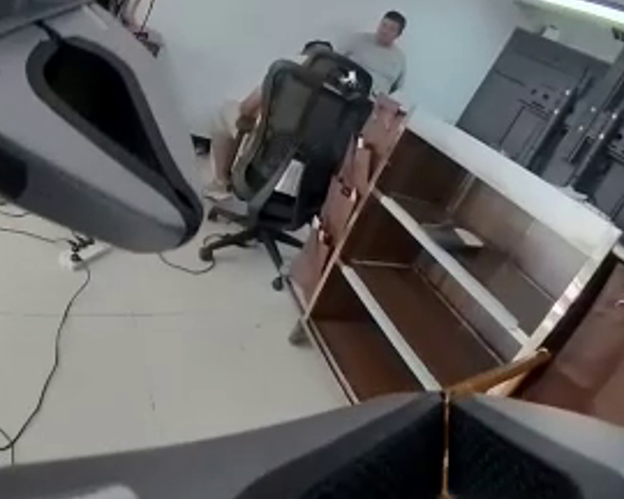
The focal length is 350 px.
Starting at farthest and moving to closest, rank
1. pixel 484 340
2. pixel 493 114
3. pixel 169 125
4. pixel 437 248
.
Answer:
pixel 493 114 → pixel 484 340 → pixel 437 248 → pixel 169 125

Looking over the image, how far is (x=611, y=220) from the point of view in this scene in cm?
96.6

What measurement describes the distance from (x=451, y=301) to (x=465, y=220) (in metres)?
0.34

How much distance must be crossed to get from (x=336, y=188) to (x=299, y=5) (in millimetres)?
1934

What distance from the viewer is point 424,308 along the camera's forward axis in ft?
4.05

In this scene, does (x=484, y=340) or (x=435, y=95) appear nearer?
(x=484, y=340)

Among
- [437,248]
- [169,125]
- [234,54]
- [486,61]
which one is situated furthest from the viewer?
[486,61]

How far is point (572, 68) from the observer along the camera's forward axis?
106.8cm

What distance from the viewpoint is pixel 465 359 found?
3.435ft

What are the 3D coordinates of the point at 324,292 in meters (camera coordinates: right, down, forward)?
(0.046, 0.166, 1.393)

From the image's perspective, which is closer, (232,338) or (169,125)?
(169,125)

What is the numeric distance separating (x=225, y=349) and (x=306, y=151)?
0.87 metres

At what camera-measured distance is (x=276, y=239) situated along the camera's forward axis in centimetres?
202.1

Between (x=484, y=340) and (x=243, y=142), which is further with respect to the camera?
(x=243, y=142)

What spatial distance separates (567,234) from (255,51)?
2.61 meters

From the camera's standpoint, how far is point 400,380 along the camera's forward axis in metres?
1.29

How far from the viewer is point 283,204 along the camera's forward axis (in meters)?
1.63

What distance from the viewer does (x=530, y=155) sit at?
1.14m

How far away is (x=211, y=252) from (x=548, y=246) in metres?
1.53

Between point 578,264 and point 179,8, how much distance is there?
109.44 inches

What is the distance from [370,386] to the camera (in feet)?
4.01

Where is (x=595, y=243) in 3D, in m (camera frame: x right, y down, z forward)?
(0.520, -0.002, 0.507)

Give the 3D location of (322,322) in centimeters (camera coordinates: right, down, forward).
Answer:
(3.5, 29.3, 144.6)
